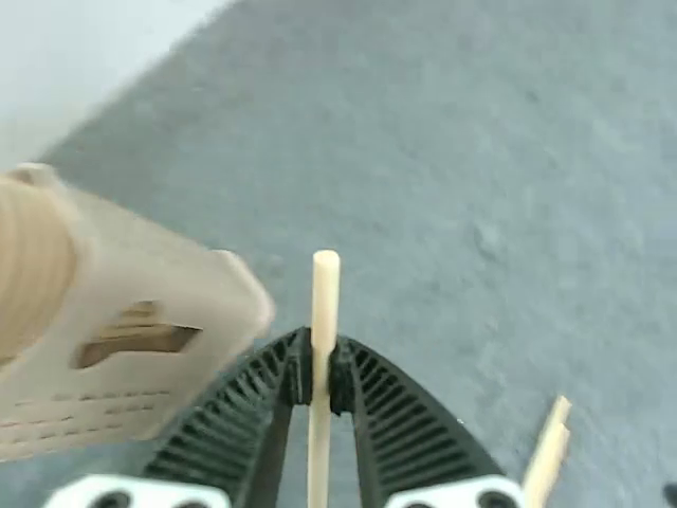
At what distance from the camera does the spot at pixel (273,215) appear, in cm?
The camera's distance to the spot at pixel (273,215) comes out to 35.0 centimetres.
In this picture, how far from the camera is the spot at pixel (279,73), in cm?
Relative to the camera, the spot at pixel (279,73) sits at a depth of 37.5 centimetres.
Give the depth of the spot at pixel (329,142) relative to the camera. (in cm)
Relative to the camera, the spot at pixel (329,142) sits at a depth of 34.8 centimetres.
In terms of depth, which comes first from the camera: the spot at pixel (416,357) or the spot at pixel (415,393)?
Looking at the spot at pixel (416,357) and the spot at pixel (415,393), what sits nearer the lens is the spot at pixel (415,393).
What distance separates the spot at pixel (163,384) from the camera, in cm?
The camera is separated from the spot at pixel (163,384) by 29.4 centimetres.
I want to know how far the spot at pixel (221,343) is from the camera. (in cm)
The spot at pixel (221,343) sits 30.9 centimetres from the camera.
